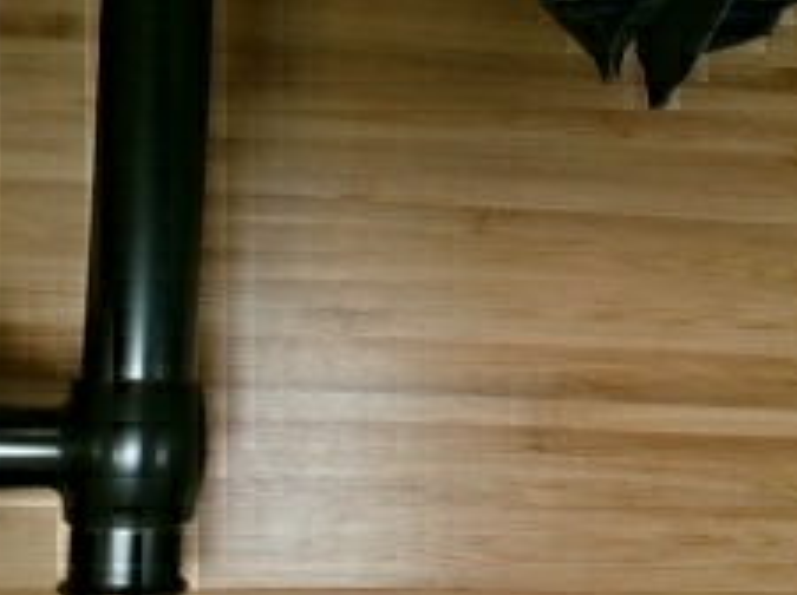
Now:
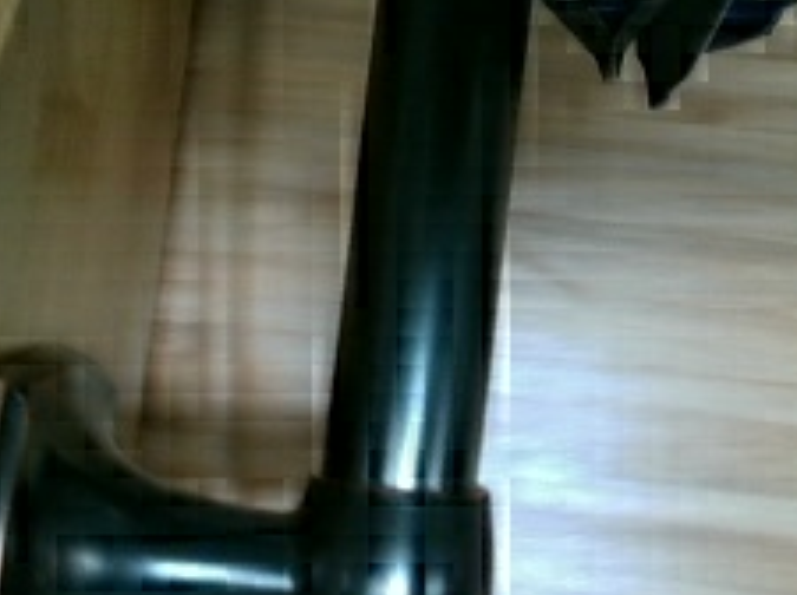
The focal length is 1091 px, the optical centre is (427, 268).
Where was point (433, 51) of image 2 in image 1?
moved
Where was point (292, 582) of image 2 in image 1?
moved
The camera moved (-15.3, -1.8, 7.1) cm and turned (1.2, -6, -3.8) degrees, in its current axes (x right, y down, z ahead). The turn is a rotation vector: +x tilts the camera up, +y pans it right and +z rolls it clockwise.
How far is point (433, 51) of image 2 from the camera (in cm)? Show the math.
Same point in image 1: it moved, so can't triangulate
Estimated depth ~ 12.0 cm
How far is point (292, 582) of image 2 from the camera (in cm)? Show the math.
Same point in image 1: it moved, so can't triangulate
Estimated depth ~ 11.7 cm
